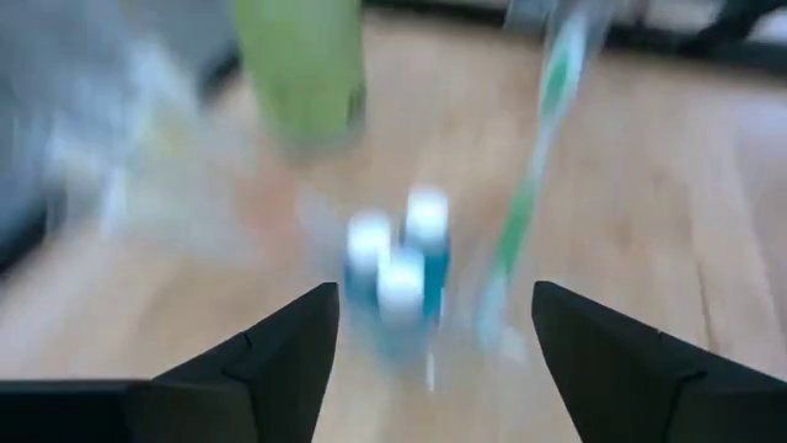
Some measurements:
5 inches forward along the gripper axis — would that still leave it short of the white cap at (362, 252)? No.
How far to the left or right of where the gripper is pointing is the white cap at (362, 252) (inches)? Just the number. Use signs: + is right. -1.1
What is the depth value of the white lid at (400, 276) (inches)? Just the number. 7.3
How far should the hand move laterally to line up with the white lid at (400, 276) (inches)? Just the number. Use signs: + is right. -0.3
